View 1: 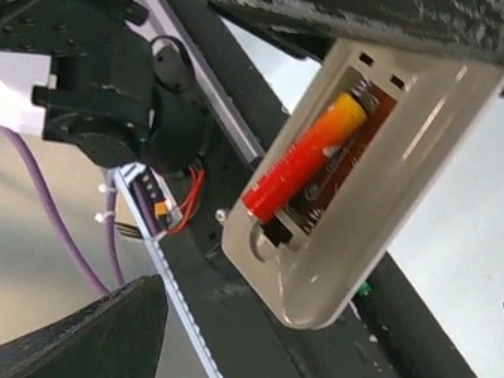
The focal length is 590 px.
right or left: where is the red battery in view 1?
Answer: right
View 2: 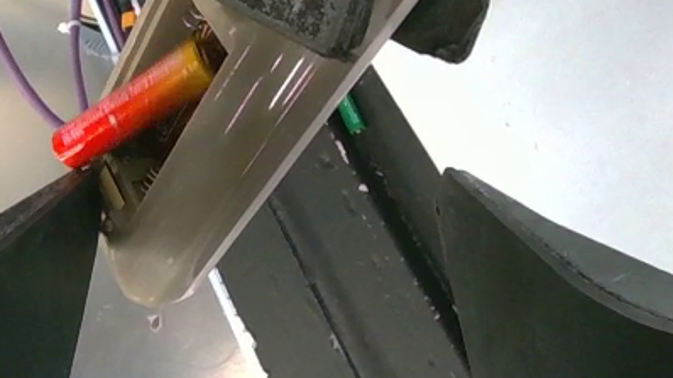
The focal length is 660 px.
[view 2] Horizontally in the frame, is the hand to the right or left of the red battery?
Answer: right
